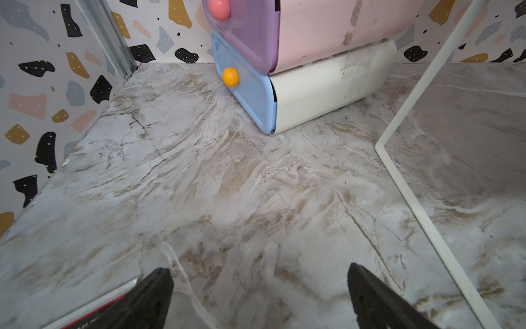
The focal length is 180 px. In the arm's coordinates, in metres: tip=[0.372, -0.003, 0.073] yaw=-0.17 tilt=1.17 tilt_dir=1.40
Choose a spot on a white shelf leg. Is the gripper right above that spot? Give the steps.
White shelf leg: at (431, 230)
Spot straight below the gripper: (260, 297)
Error right in the image ≈ 0.163 m
Error up in the image ≈ 0.049 m
Image right, in the arm's axes = (cos(yaw), sin(yaw)) = (cos(-0.17), sin(-0.17)) = (0.986, -0.169)
Image up, in the arm's axes = (-sin(yaw), cos(yaw)) = (0.169, 0.986)
Move = error right × image right + error up × image up = 0.163 × (0.986, -0.169) + 0.049 × (0.169, 0.986) = (0.169, 0.021) m
Goal = tip + move = (0.372, -0.003) + (0.169, 0.021) = (0.541, 0.018) m
Distance to move = √(0.169² + 0.021²) = 0.170 m
Lined up (within 0.02 m)? 0.170 ≥ 0.02, so no
